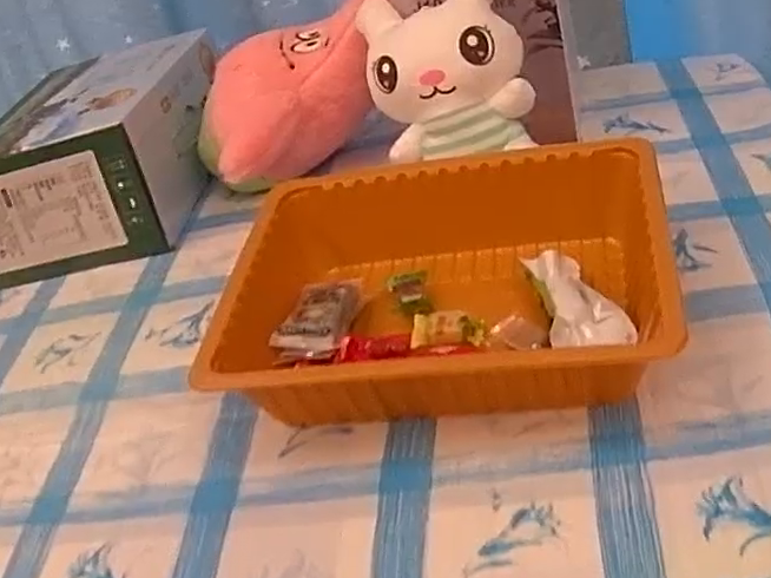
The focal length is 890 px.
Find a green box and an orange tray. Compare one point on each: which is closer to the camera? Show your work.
Green box: pixel (89, 175), depth: about 67.7 cm
Orange tray: pixel (461, 222), depth: about 60.8 cm
Depths: 60.8 < 67.7
Answer: orange tray
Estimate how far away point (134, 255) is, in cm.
72.5
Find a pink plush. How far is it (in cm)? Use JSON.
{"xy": [291, 94], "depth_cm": 71.0}
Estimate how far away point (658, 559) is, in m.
0.409
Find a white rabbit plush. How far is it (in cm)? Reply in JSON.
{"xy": [442, 69], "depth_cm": 61.3}
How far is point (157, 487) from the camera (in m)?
0.511
